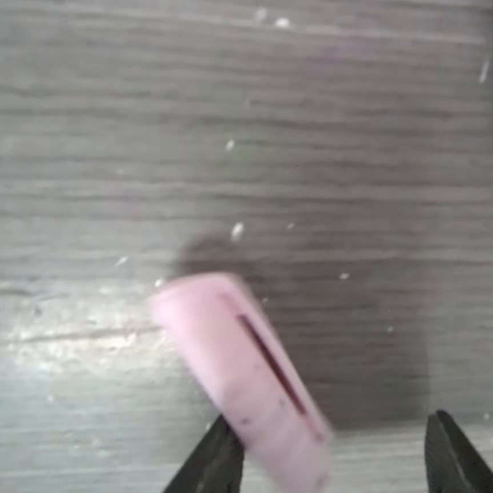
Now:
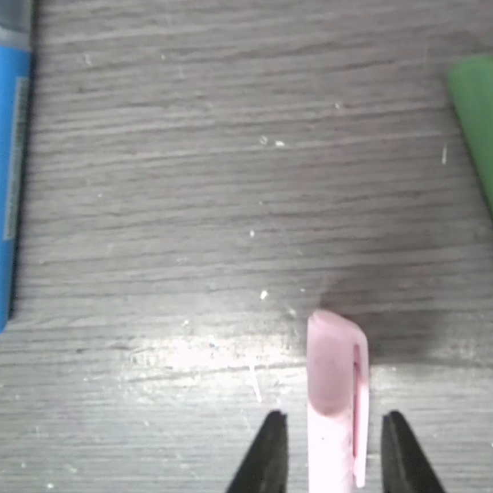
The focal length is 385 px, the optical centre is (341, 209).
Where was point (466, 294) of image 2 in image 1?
[483, 243]
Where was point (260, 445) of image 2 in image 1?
on the gripper
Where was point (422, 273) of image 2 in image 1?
[438, 215]
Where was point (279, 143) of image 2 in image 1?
[282, 22]
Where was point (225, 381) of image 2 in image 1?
[171, 341]
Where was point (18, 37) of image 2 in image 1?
out of view
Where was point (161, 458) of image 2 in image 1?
[68, 444]
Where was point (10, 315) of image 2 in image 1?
out of view
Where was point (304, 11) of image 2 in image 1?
out of view
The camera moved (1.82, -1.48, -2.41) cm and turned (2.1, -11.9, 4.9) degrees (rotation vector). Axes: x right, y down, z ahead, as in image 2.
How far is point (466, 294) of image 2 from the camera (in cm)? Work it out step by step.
In image 1: (483, 243)
Lens distortion: small, but non-square pixels can throw off triangulation
Depth by eye ≈ 10.7 cm
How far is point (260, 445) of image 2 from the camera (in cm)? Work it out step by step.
In image 1: it moves with the camera, so can't triangulate
Depth by eye ≈ 8.1 cm
